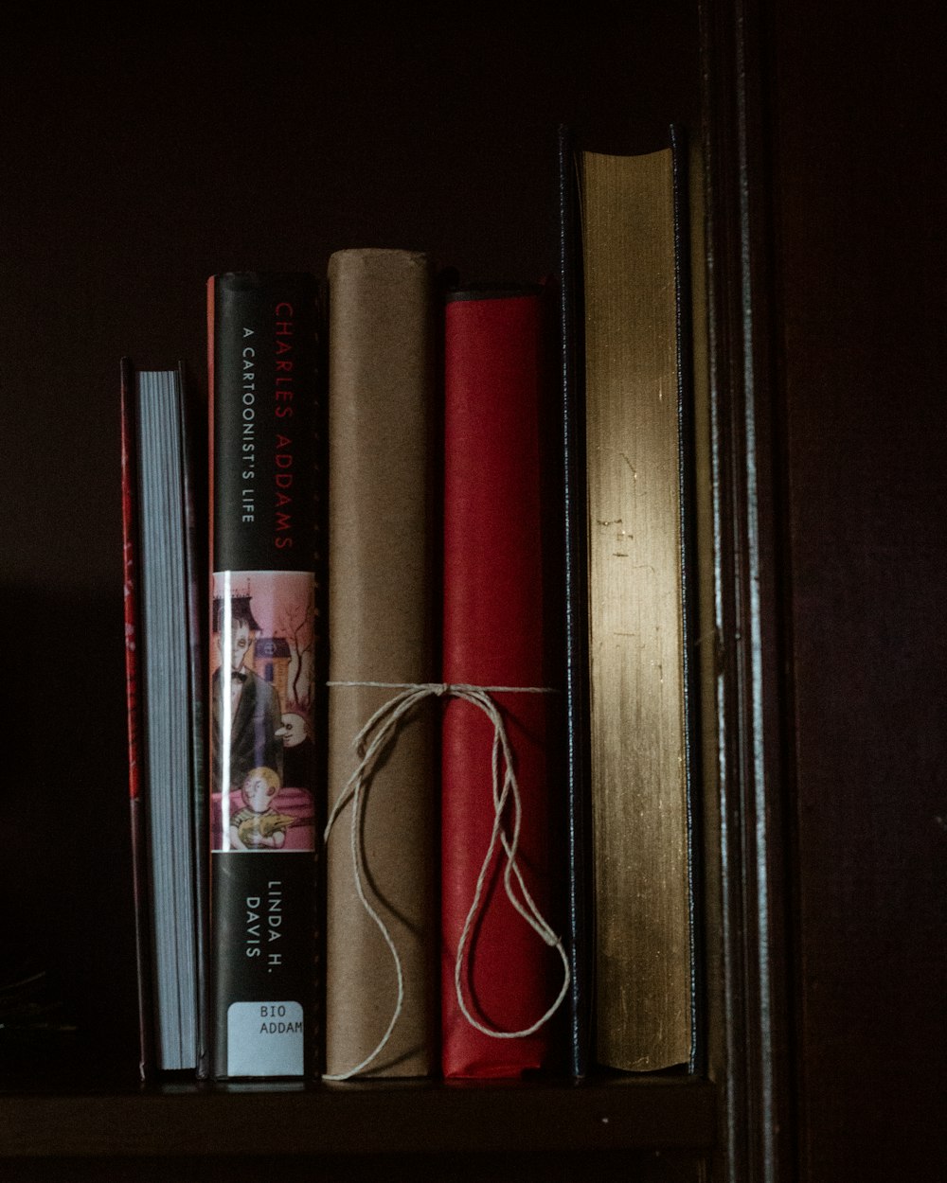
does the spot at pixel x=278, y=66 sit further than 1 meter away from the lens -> No.
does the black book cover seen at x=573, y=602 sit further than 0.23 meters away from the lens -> Yes.
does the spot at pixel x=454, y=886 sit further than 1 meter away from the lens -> No.
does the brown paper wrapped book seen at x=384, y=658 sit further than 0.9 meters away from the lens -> No.
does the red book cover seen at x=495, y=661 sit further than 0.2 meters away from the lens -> Yes.
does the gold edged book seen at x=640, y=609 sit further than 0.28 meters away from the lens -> Yes.
